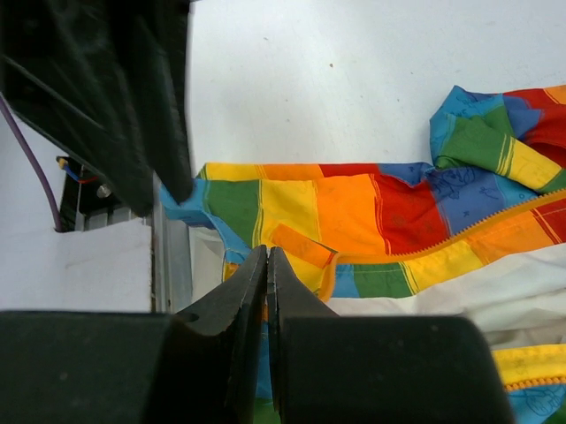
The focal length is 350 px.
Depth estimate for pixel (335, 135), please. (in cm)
approx. 39.6 centimetres
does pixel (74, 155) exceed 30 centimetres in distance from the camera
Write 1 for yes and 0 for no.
0
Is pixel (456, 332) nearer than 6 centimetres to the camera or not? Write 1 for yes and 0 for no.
1
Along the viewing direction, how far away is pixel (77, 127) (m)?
approx. 0.136 metres
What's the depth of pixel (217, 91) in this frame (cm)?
approx. 47.0 centimetres
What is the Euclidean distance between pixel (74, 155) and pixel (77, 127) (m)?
approx. 0.014 metres
